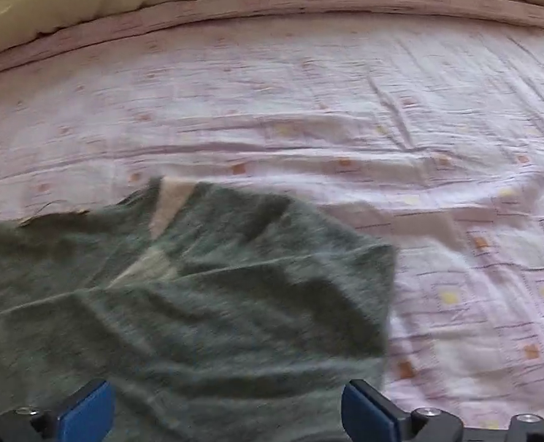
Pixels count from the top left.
**how far away is the grey sweater at pixel (163, 321) from the camera in this shot
Measure in millimeters. Just the number.**
244

**how far away is the bed at pixel (499, 175) from the camera in this shot
Measure in millimeters. Just the number.**
338

**how far away is pixel (321, 60) from the camera in this shot
Measure in millimeters. Just the number.**
470

**how far away is pixel (241, 300) from the camera in this shot
Measure in millimeters. Just the number.**
255

**how far away is pixel (300, 141) from the camera in this shot
Measure in millimeters. Just the number.**
368

